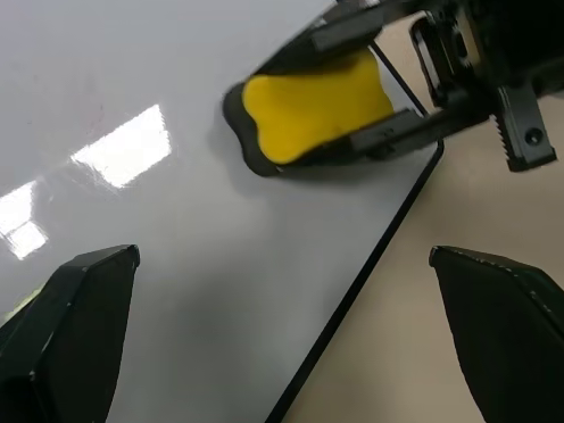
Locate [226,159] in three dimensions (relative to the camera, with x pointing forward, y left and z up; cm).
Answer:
(17.6, 2.2, 2.0)

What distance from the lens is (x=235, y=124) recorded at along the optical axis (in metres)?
0.171

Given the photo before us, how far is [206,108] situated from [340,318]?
102mm

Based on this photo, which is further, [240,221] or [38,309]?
[240,221]

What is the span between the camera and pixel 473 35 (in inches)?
5.58

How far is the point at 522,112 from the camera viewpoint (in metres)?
0.149

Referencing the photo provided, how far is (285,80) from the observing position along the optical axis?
0.163 metres

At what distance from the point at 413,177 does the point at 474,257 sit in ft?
0.509

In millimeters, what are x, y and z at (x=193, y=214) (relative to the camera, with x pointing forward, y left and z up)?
(162, 32, -1)

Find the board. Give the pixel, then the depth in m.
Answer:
(90, 117), 0.150 m

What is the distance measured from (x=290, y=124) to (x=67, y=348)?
4.63 inches

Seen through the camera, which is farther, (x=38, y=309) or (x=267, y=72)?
(x=267, y=72)

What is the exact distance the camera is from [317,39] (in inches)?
5.93

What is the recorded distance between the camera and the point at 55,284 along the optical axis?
7.0 centimetres

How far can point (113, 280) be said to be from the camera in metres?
0.084

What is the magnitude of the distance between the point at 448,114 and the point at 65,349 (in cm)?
14.7

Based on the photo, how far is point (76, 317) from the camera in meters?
0.066
